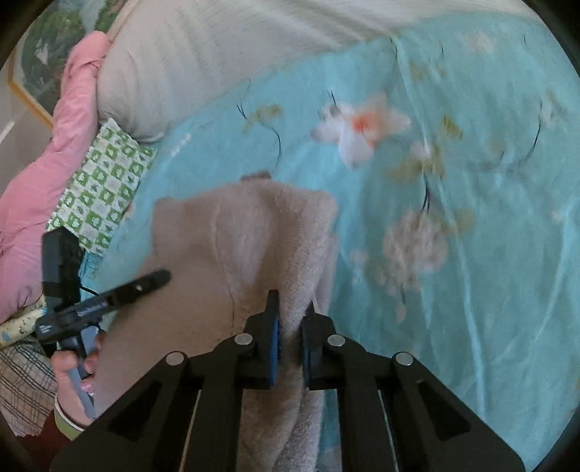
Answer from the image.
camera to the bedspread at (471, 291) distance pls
around 8.6 centimeters
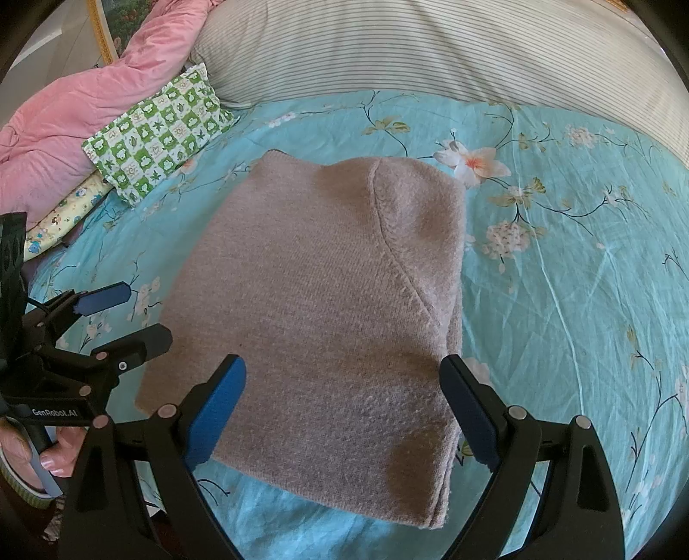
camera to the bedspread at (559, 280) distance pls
around 16.9 centimeters
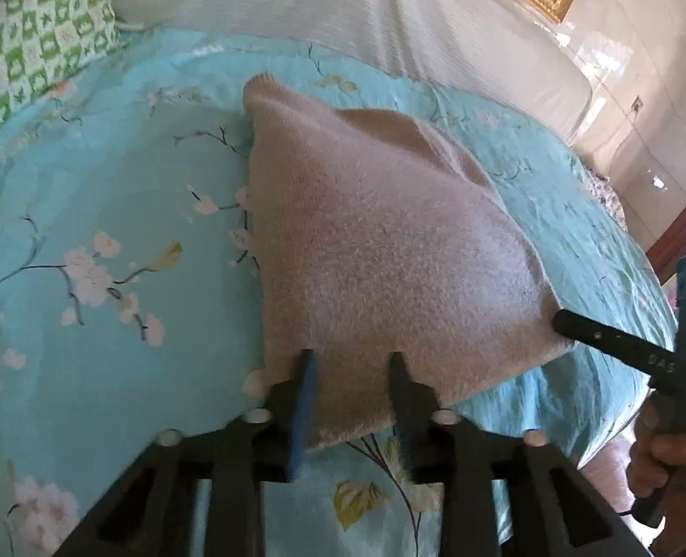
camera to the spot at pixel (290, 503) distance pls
around 11.3 centimeters
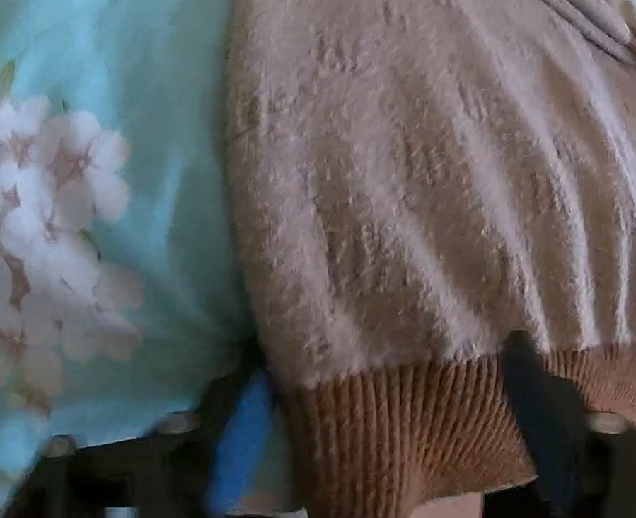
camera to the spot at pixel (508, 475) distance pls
around 14.2 centimeters
